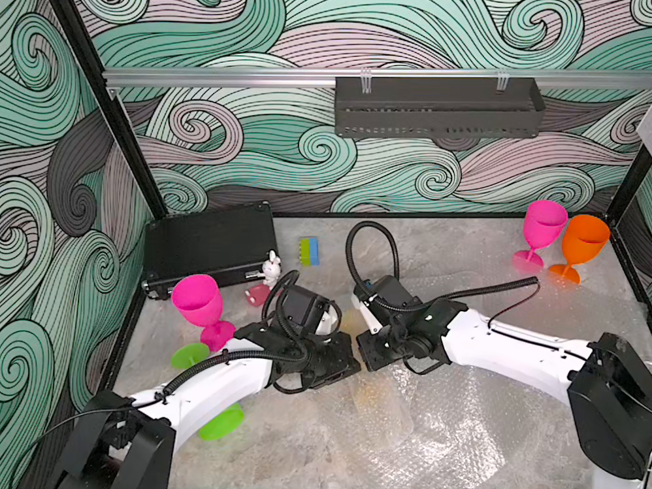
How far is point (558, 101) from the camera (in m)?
1.04
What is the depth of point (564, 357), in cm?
51.4
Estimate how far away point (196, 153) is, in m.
1.15
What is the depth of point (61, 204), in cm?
87.7
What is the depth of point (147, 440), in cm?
43.0
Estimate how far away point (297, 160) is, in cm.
116.5
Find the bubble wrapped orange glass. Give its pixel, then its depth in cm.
(585, 236), 99.4 cm
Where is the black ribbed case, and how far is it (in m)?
(232, 241), 1.197 m
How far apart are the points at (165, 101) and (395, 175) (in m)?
0.55
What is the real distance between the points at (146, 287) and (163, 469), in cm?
66.7
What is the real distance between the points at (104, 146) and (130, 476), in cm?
81.5
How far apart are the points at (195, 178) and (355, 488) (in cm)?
81.3
